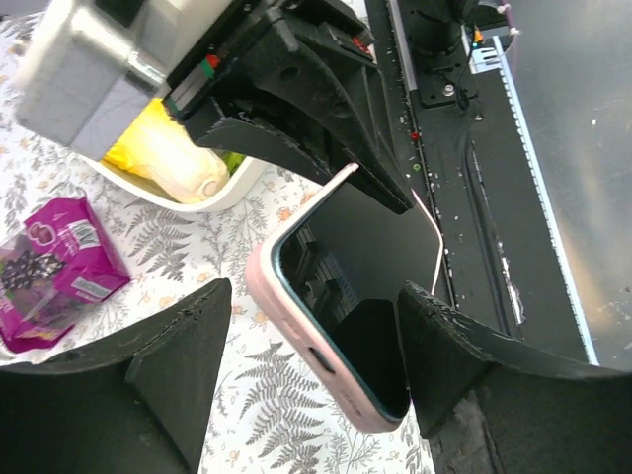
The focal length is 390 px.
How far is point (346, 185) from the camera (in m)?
0.18
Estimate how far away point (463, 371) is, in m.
0.08
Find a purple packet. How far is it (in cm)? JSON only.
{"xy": [62, 267], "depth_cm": 45.6}
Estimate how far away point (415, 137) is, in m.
0.50
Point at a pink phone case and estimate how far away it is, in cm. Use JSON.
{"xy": [271, 295], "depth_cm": 11.2}
